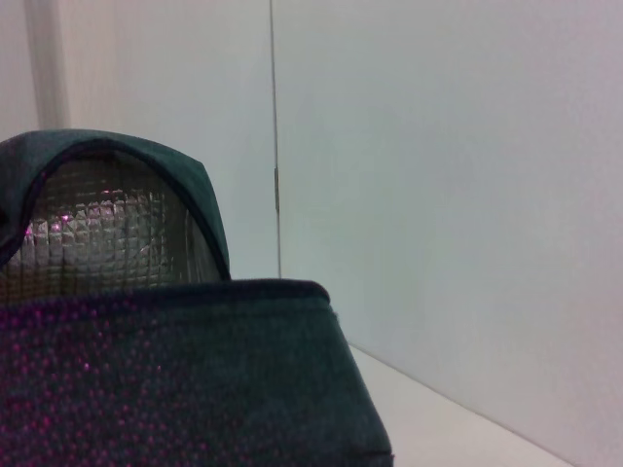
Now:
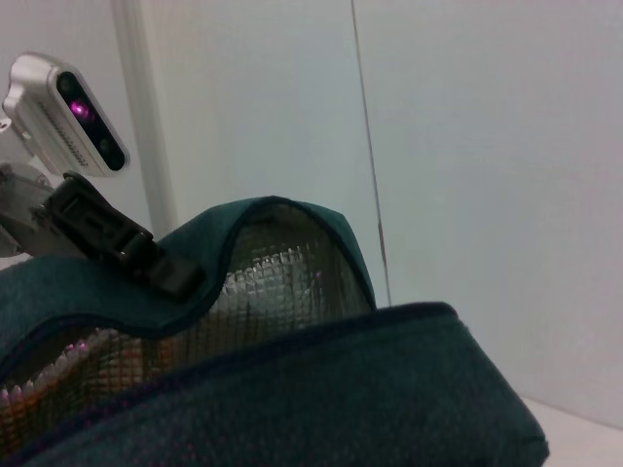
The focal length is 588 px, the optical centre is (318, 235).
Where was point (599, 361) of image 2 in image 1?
[478, 346]
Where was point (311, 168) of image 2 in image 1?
[205, 94]
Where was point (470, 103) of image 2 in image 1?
[379, 41]
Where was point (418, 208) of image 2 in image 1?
[313, 156]
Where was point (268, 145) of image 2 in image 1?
[162, 60]
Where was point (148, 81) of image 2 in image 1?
out of view
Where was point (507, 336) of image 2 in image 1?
[390, 306]
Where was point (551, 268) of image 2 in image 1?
[442, 241]
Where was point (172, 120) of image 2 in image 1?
[64, 16]
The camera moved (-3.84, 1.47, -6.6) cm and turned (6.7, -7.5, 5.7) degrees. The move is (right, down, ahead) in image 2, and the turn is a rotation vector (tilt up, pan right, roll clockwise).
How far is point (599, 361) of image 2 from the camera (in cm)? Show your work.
Match in image 1: (478, 346)
Lens distortion: small
Without the rotation = (478, 346) rotated by (-6.7, 7.5, -5.7) degrees = (585, 404)
Shift in y = 404 - 361 = 43 px
Pixels from centre = 404 - 235 = 169 px
Depth = (focal length * move down - pixels from centre * move ahead) / shift = (588 * 1.47 - 169 * (-6.6)) / 43 = (864.36 - (-1115.4)) / 43 = 1979.76 / 43 = 46.0 cm
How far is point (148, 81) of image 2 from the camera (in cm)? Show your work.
Match in image 1: out of view, so can't triangulate
Depth ~ 131.5 cm
